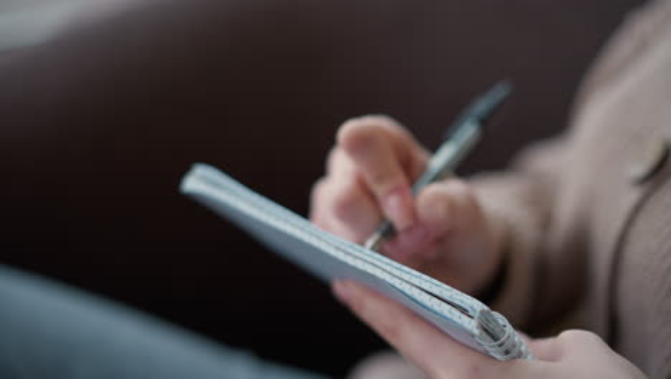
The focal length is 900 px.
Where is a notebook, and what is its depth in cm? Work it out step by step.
Position in the image: (353, 264)
Opposite edges: (184, 178), (528, 353)
Apparent size = √((528 − 184)² + (353 − 178)²) = 386 px
Actual size ≈ 17.0 cm
Distance = focal length × actual size / apparent size = 900 × 17.0 / 386 = 39.6 cm
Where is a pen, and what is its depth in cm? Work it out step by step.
Position in the image: (452, 148)
Opposite edges: (370, 249), (506, 81)
Apparent size = √((506 − 370)² + (249 − 81)²) = 216 px
Actual size ≈ 12.8 cm
Distance = focal length × actual size / apparent size = 900 × 12.8 / 216 = 53.3 cm
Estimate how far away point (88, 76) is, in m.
0.698
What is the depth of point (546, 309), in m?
0.575
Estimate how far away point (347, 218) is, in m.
0.488
